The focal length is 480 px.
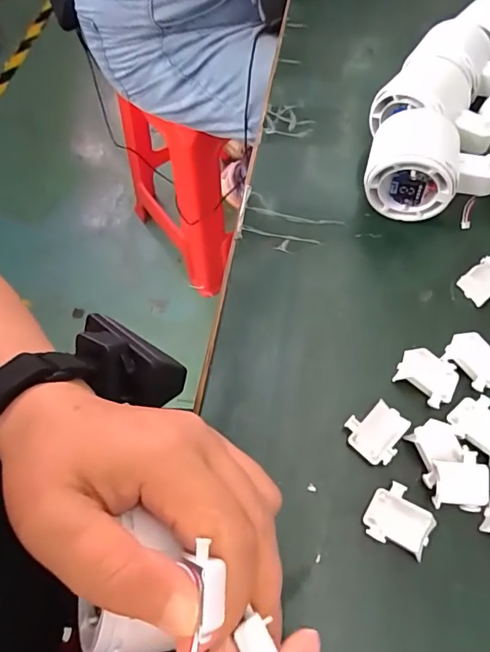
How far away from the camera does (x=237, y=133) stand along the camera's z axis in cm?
71.5

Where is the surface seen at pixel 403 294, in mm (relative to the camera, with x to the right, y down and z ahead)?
(103, -21, 306)

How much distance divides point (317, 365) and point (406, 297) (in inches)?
2.96

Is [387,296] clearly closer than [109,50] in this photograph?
Yes

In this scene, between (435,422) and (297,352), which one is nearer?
(435,422)

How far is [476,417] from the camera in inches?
10.35

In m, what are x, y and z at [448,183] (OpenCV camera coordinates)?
(0.130, -0.091, 0.295)

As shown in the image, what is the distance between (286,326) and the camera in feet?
0.986

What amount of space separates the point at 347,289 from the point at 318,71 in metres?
0.220

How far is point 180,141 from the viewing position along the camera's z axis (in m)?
0.811

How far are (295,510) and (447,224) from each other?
22.2 cm

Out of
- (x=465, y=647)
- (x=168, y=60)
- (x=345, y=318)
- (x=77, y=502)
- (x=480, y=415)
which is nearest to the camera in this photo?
(x=77, y=502)

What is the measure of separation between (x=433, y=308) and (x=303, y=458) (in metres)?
0.129

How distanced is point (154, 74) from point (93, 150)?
1095mm

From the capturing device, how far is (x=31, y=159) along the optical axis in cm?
175.9

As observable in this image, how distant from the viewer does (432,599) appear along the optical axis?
0.767 feet

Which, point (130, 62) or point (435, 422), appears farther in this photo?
point (130, 62)

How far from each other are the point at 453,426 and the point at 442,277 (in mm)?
102

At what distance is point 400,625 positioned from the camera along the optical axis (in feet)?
0.756

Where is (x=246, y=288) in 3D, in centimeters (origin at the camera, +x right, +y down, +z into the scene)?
(0.1, -2.4, 30.8)

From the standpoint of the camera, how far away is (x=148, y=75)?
2.246 ft

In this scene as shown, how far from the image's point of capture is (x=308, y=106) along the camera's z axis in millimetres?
391

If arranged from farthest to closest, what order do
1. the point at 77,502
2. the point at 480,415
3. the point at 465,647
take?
the point at 480,415 > the point at 465,647 > the point at 77,502
